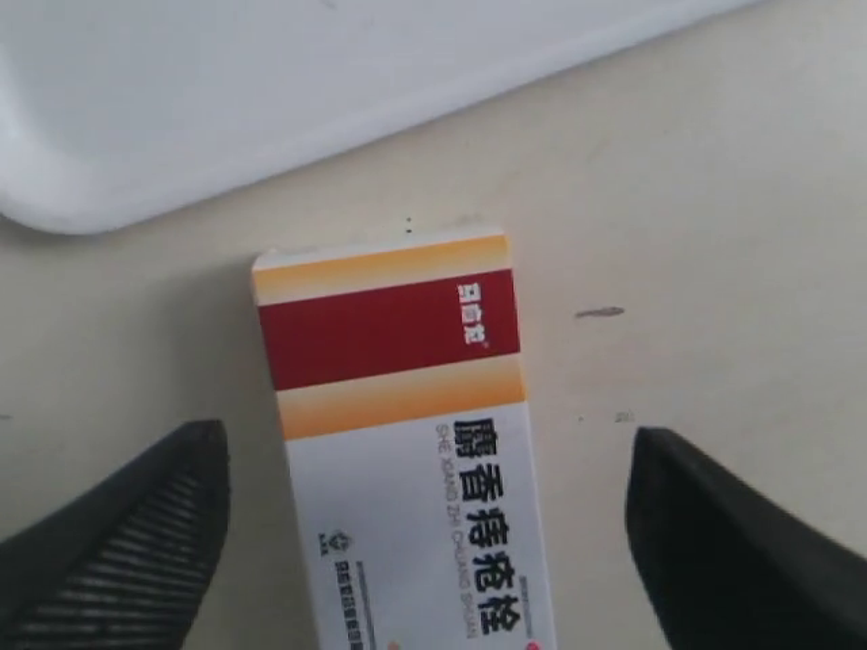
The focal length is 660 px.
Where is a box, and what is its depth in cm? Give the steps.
Position in the image: (393, 341)
Edge pixels: (290, 465), (530, 437)
Size in pixels = sqrt((530 - 290)^2 + (465 - 437)^2) = 242 px
Physical size: about 5.6 cm
Depth = focal length * physical size / size in pixels = 660 * 5.6 / 242 = 15.3 cm
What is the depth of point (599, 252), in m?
0.183
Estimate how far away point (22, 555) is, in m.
0.073
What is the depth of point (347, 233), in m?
0.177
